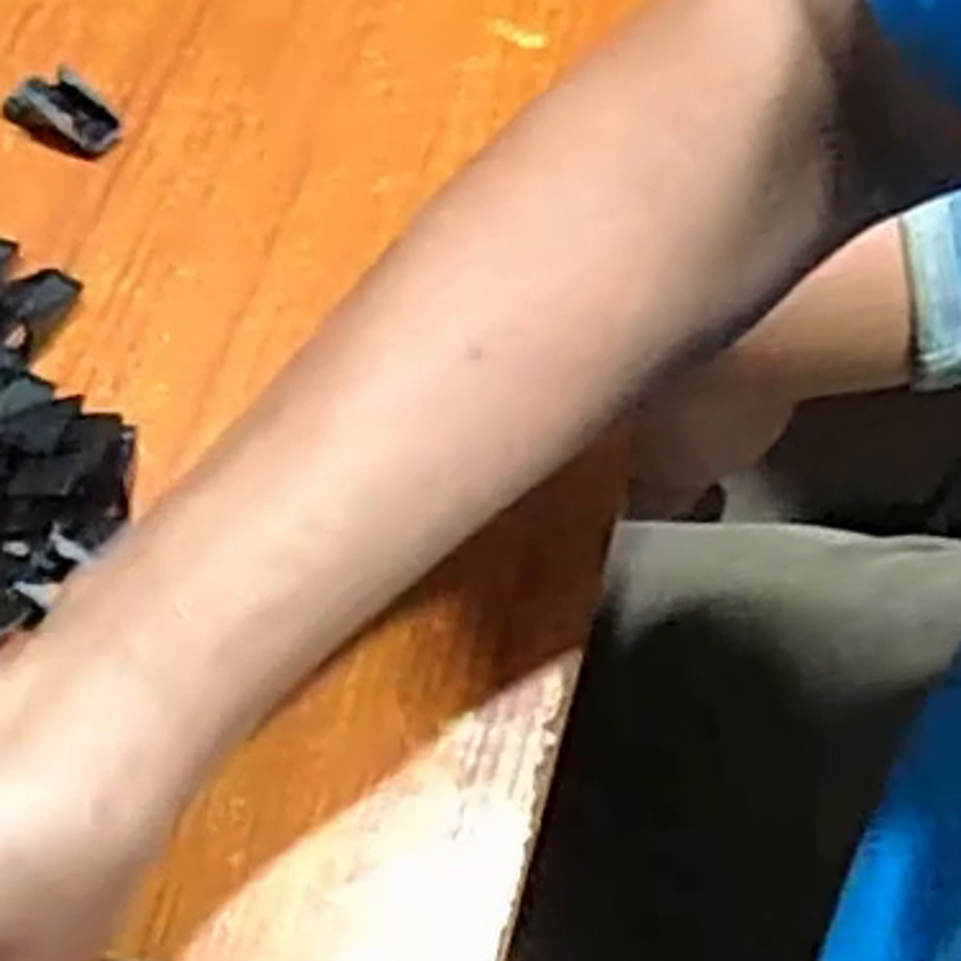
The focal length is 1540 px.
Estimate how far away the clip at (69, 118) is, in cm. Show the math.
Opposite edges: (18, 85), (109, 154)
Real size ≈ 3.7 cm
Apparent size = √((109 - 18)² + (154 - 85)²) = 114 px
Depth = focal length · real size / apparent size = 1540 · 3.7 / 114 = 50.0 cm
